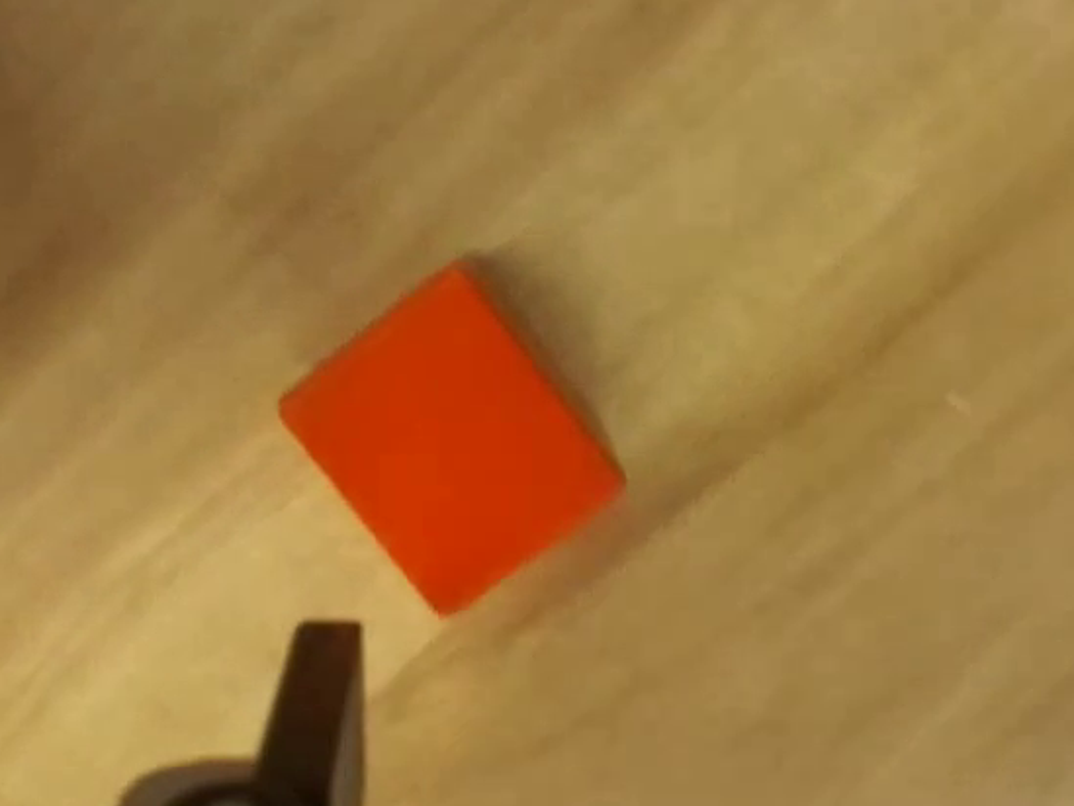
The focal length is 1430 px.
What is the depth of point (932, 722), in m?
0.206
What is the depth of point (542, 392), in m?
0.164
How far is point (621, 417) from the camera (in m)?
0.198
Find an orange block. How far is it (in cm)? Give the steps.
Position in the image: (454, 439)
Opposite edges: (366, 326), (542, 553)
Span in pixels = √((542 - 366)² + (553 - 326)²) = 287 px
Actual span ≈ 3.3 cm
Depth = focal length · actual span / span in pixels = 1430 · 3.3 / 287 = 16.4 cm
